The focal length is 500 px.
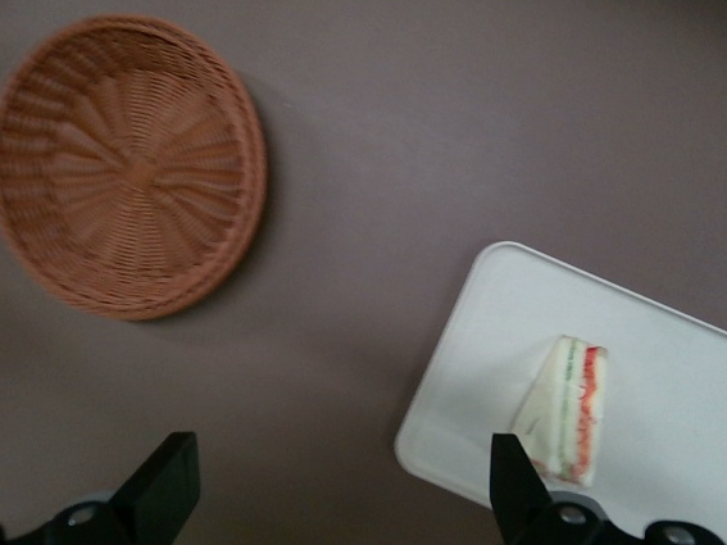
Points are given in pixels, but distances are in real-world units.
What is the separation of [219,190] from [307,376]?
215mm

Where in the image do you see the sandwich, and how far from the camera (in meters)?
[569, 408], 0.490 meters

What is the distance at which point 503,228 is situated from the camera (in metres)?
0.499

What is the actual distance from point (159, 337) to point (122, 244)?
10.9 cm

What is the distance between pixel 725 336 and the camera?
1.552 ft

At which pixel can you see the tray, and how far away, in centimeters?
(690, 376), 47.9 centimeters

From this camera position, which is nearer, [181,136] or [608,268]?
[608,268]

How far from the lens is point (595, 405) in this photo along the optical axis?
0.478 meters

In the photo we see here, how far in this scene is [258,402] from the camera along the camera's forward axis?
0.547 metres

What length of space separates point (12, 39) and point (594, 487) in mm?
781

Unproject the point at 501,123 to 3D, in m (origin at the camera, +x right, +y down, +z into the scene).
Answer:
(0.139, -0.149, 0.493)

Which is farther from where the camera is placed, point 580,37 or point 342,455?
point 342,455

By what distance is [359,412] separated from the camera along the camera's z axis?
20.97 inches

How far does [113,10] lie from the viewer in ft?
1.771

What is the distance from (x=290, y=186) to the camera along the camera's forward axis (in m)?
0.526

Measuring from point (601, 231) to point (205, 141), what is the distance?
41.2 cm

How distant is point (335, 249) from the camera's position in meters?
0.524

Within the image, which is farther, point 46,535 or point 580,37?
point 580,37

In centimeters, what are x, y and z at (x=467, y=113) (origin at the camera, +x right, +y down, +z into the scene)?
(10.5, -16.0, 49.7)

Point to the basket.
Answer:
(126, 164)
